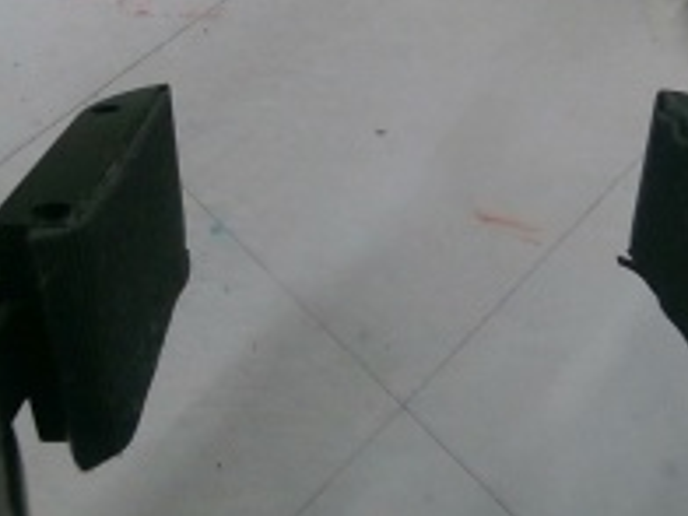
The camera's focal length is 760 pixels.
Query: Identify whichever of the point at <314, 401> and the point at <107, 268> lies farther from the camera.
Result: point at <314, 401>
Query: Identify whichever of the point at <605, 458> and the point at <286, 156> lies farther from the camera.
Result: point at <286, 156>
Query: Report the depth value at the point at <451, 286>. In centimetres, please. No need to be exact. Leave out the unit.
Result: 15
Query: What's the depth of the point at <310, 163> in this frame in centimetres? No need to be exact. Leave out the unit.
Result: 16
Query: Work out how far the point at <451, 286> is from the point at <286, 156>. In centimetres, please. No need to be exact. Leave out the unit.
Result: 4
